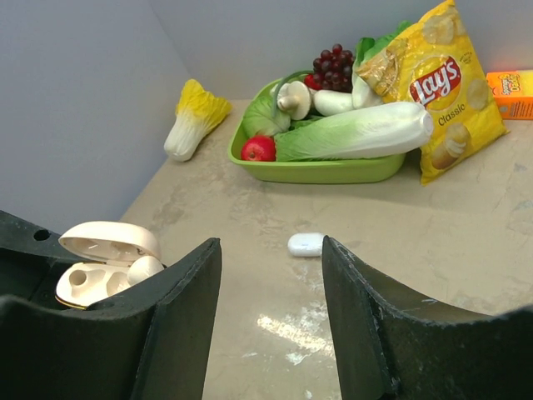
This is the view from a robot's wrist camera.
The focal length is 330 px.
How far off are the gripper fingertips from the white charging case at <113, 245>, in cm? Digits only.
7.4
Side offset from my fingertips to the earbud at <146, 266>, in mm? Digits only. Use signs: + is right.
-54
